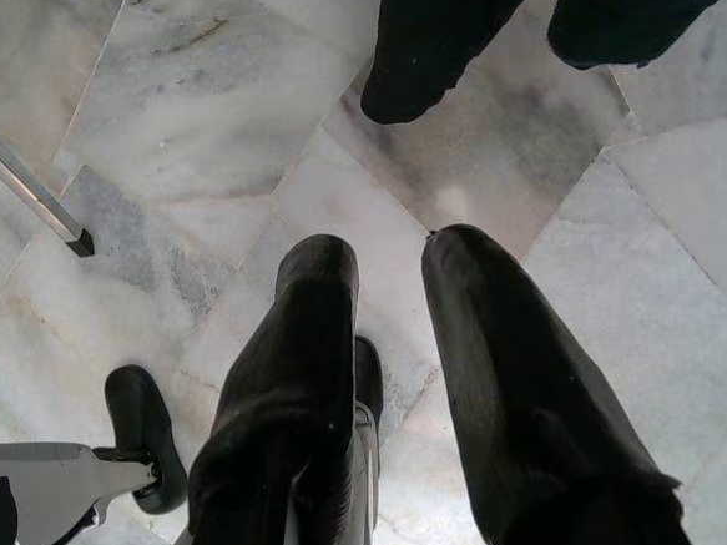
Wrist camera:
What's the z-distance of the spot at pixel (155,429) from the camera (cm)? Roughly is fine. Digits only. 63
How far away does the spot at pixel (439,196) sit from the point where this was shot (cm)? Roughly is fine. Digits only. 65
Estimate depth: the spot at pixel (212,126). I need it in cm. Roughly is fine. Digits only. 66
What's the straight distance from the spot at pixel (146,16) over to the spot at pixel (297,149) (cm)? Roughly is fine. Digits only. 28
